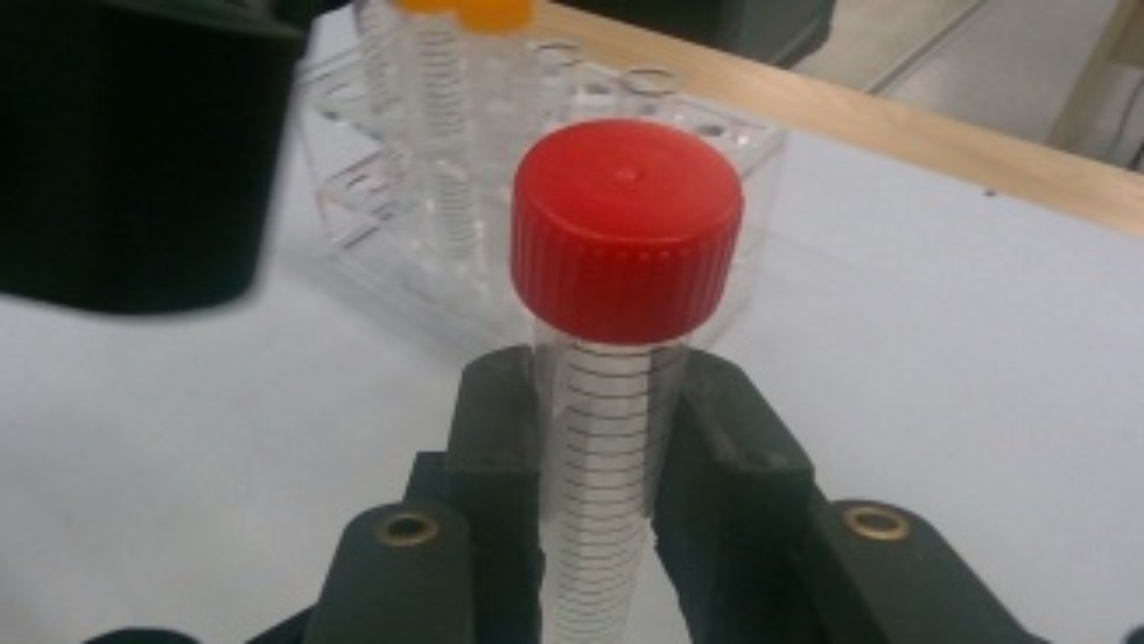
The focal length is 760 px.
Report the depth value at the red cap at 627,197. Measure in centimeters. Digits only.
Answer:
6.1
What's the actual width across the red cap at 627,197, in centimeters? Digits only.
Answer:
1.8
